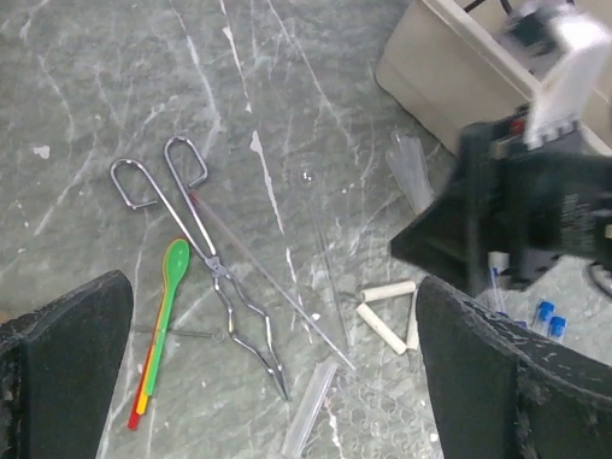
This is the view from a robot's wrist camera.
Q: Checking: how far is the point at (123, 422) from the point at (511, 98)? I need it in millimetres.
A: 386
Q: From where this photo was taken, how far away is the point at (311, 63)? I need it in millimetres.
A: 519
Q: Find the real distance, not the image one, between the point at (82, 34) and the point at (357, 12). I need it in millimetres.
A: 282
